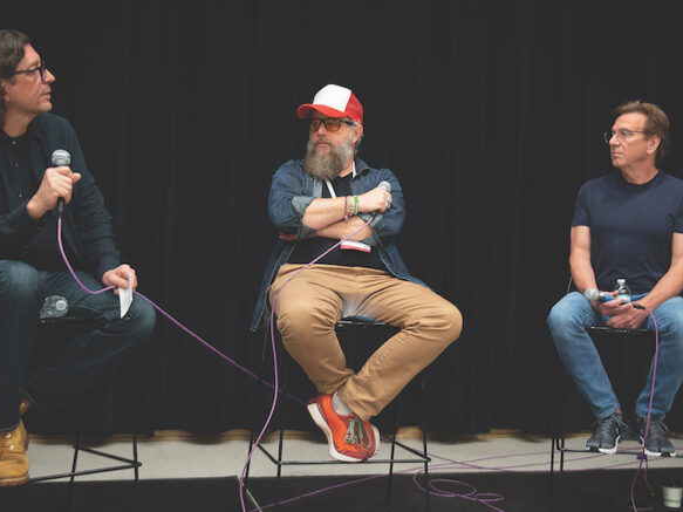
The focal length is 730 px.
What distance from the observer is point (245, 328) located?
3386 millimetres

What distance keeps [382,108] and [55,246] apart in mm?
1743

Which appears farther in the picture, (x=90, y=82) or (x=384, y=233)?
(x=90, y=82)

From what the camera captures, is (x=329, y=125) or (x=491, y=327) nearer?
(x=329, y=125)

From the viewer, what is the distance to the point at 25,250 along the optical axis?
90.5 inches

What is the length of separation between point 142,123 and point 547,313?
2155 millimetres

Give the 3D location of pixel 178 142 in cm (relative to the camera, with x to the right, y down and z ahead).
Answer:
(-74, -52, 329)

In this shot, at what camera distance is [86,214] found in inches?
97.3

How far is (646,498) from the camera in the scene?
2729 mm

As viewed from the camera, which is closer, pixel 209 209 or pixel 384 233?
pixel 384 233

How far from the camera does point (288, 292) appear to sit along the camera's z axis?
2447 mm

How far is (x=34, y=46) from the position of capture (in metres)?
3.11

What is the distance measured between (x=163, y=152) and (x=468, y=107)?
1491 millimetres

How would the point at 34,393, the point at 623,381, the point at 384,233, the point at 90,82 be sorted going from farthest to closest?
the point at 623,381 > the point at 90,82 > the point at 384,233 > the point at 34,393

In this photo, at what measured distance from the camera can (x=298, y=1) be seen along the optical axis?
11.1ft

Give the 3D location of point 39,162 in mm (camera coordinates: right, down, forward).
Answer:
(-999, -310, 2373)

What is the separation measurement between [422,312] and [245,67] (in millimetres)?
1546

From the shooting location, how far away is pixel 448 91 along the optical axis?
3.53m

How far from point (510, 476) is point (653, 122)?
1.53 m

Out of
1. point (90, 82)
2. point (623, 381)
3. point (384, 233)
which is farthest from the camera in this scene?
point (623, 381)

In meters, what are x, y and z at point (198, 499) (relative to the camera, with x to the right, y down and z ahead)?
(-0.49, 0.84, 2.48)

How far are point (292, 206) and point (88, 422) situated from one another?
55.9 inches

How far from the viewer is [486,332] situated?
361 centimetres
